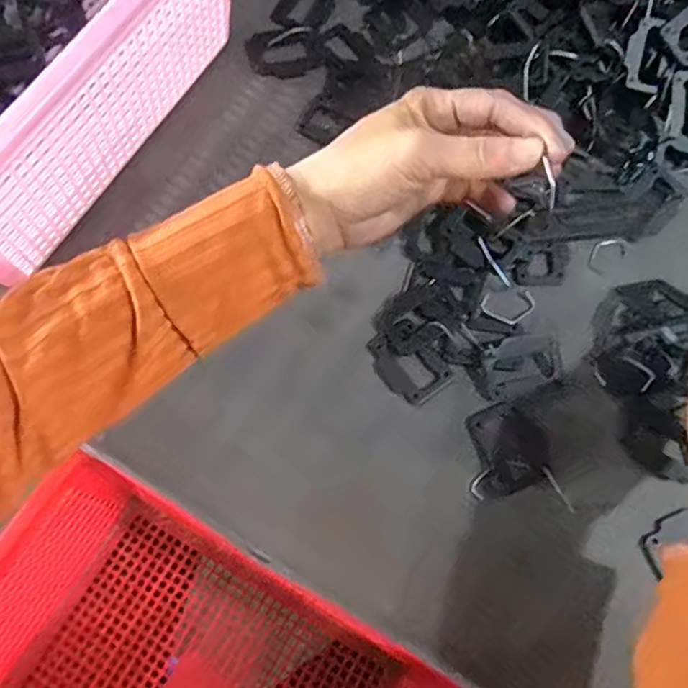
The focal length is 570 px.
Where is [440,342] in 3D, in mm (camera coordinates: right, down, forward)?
(63, -1, 373)

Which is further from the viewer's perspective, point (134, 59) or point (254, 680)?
point (254, 680)

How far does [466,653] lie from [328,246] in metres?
0.242

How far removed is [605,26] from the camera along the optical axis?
0.429m

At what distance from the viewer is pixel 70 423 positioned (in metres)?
0.273

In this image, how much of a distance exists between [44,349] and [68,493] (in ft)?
0.550

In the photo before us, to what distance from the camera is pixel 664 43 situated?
16.53 inches

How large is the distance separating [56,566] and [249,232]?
0.300 m

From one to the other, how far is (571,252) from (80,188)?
1.082 ft

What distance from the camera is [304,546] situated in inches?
13.56

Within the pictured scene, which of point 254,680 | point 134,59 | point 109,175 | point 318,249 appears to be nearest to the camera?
point 318,249

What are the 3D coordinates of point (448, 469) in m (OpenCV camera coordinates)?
(0.065, 0.078, 0.354)

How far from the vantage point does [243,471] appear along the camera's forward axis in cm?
34.6

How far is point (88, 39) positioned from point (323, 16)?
0.234 meters

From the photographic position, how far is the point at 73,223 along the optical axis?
385mm

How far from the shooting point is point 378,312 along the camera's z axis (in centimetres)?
38.1

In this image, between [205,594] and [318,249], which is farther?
[205,594]

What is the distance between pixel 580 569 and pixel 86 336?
0.302 meters

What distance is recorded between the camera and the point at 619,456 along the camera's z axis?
1.181ft

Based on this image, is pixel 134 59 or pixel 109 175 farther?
pixel 109 175

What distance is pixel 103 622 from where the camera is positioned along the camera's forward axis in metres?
0.441

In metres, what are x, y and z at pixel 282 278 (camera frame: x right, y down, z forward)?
(-0.031, -0.033, 0.286)

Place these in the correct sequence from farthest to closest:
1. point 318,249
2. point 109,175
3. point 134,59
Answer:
point 109,175 > point 134,59 > point 318,249
